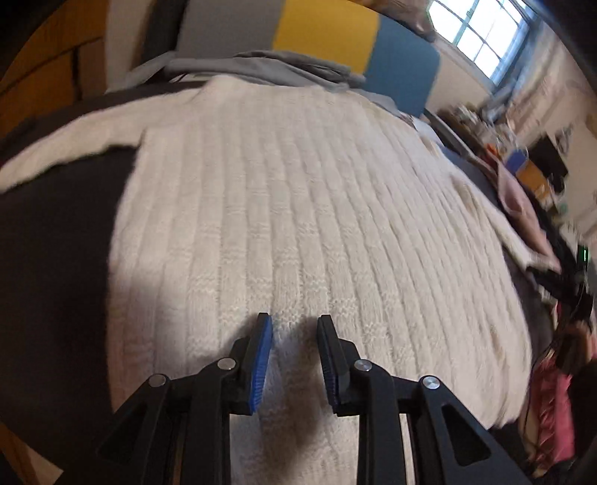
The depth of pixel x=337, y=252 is 15.3 cm.
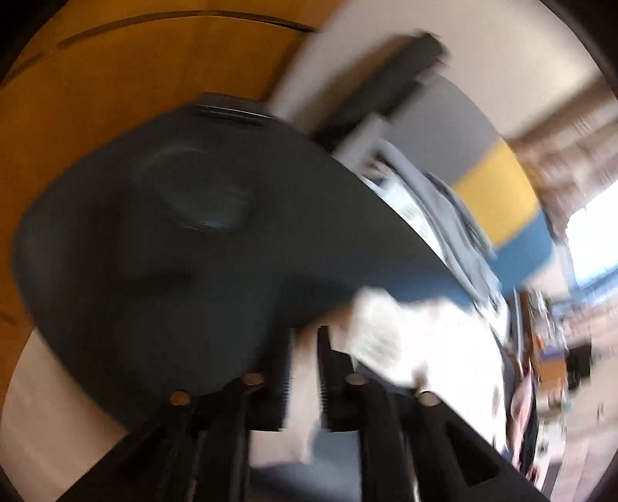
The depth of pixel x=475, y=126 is 63.6 cm.
